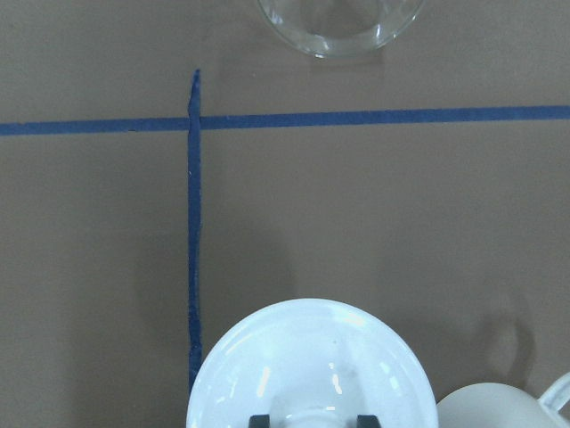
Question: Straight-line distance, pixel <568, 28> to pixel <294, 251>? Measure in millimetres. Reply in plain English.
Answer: Around 253 millimetres, point to point.

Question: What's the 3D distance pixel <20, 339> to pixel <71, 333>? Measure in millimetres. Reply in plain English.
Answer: I'd say 39 millimetres.

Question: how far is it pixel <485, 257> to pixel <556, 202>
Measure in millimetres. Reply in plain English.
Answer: Best guess: 62 millimetres.

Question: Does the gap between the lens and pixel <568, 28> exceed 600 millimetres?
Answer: no

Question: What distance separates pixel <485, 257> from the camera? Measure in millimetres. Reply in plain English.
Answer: Roughly 287 millimetres from the viewpoint.

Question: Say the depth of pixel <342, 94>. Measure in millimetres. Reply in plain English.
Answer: Somewhere near 300 millimetres.

